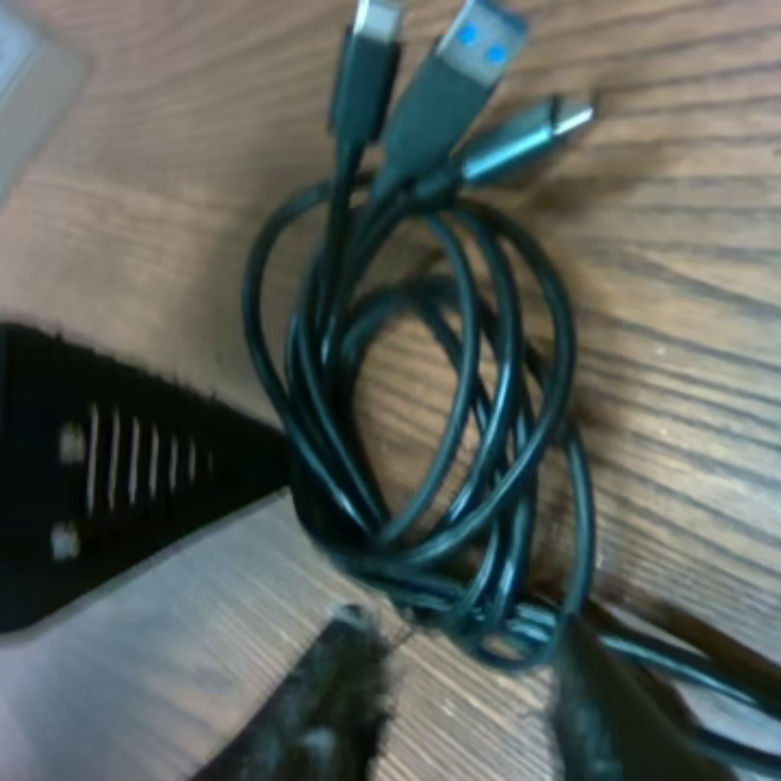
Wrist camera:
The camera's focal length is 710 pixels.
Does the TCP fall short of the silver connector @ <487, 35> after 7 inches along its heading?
No.
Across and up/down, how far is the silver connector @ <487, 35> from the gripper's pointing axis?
Right by 0.1 inches and up by 3.0 inches.
